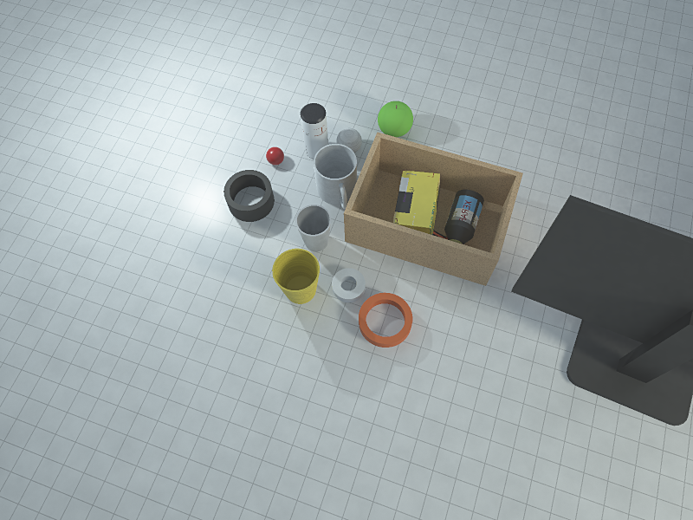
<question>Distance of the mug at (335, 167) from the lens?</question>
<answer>51.1 inches.</answer>
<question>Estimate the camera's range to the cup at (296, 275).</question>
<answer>47.2 inches.</answer>
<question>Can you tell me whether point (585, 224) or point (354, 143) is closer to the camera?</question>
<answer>Point (585, 224).</answer>
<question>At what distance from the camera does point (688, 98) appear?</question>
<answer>54.3 inches.</answer>
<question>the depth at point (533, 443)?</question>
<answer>41.9 inches.</answer>
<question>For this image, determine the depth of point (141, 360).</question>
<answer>44.9 inches.</answer>
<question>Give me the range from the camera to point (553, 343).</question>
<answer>44.9 inches.</answer>
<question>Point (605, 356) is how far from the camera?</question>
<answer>44.0 inches.</answer>
